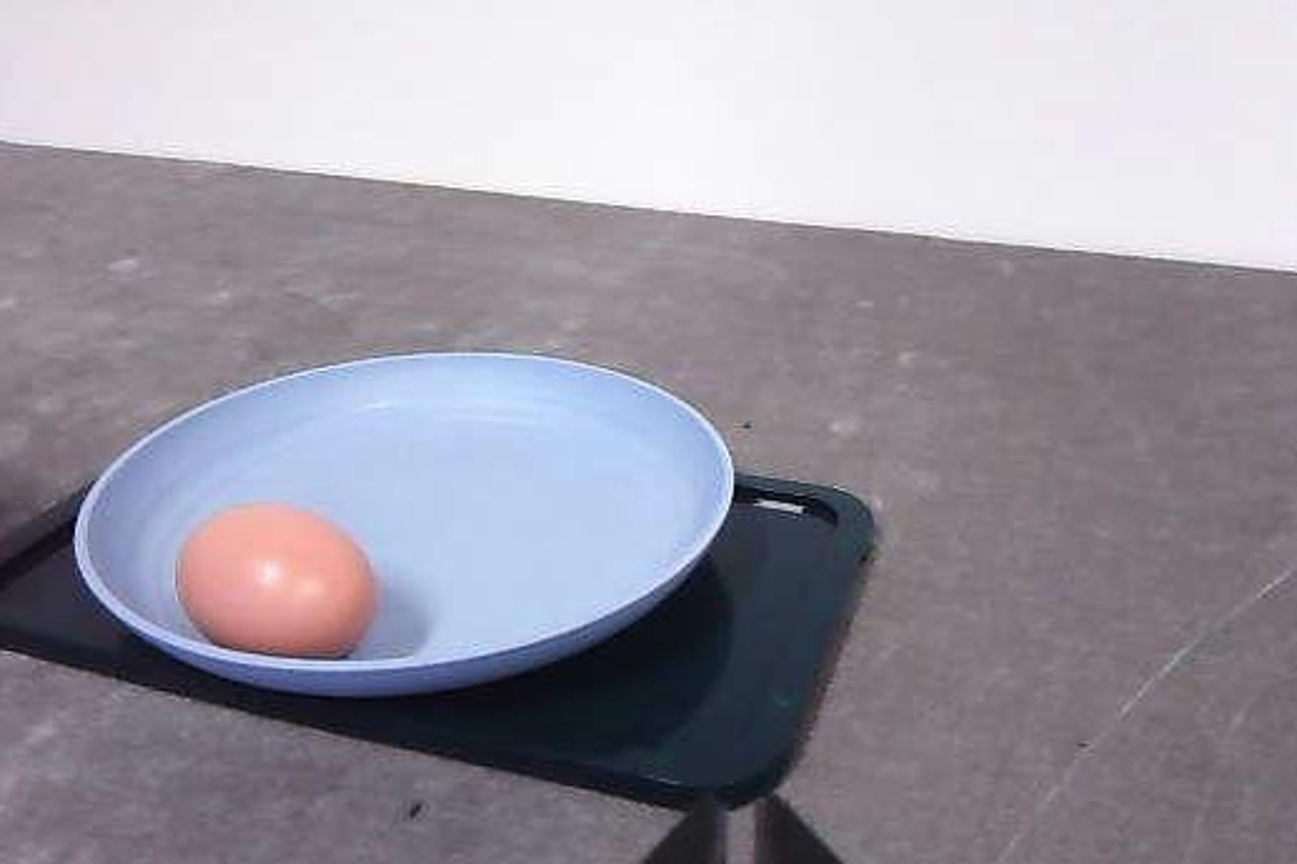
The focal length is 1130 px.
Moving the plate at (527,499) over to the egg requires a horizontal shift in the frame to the left.
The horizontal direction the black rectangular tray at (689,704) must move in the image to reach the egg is left.
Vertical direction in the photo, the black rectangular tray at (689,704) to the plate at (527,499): up.
